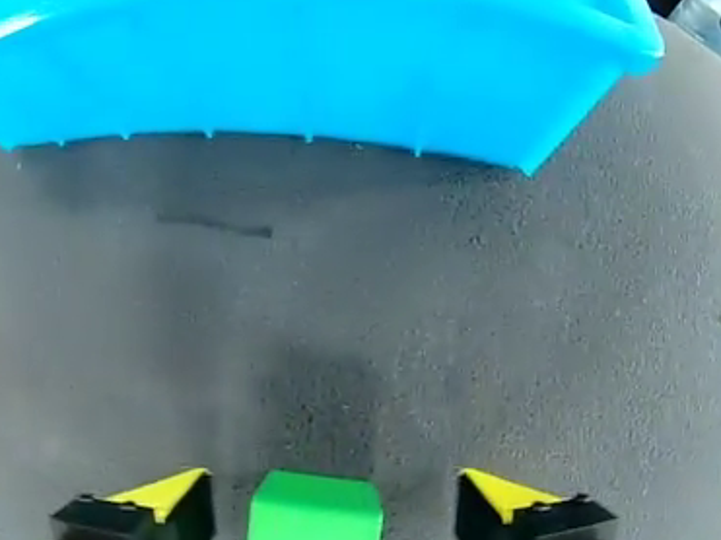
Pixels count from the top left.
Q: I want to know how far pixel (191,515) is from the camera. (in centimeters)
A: 8
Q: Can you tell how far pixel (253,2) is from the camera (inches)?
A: 3
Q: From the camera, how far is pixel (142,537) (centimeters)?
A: 6
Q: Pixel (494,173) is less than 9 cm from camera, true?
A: no
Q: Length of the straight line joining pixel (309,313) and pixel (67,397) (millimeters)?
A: 85
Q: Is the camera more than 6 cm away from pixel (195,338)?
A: yes
